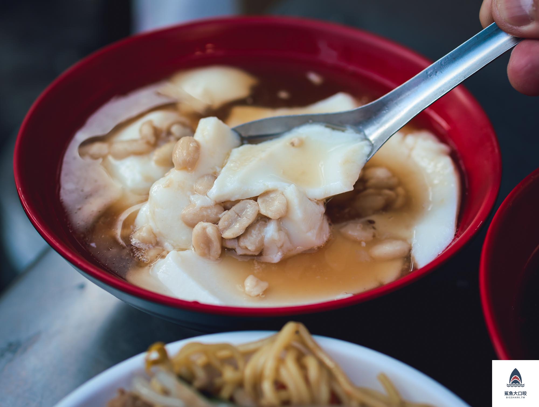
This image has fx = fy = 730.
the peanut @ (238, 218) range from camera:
21 centimeters
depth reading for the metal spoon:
23 centimeters
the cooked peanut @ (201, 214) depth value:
21 centimeters
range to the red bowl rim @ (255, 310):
18 centimeters
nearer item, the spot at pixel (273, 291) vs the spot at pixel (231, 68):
the spot at pixel (273, 291)
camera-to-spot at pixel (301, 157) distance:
22 centimeters
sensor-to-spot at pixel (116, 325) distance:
22 centimeters
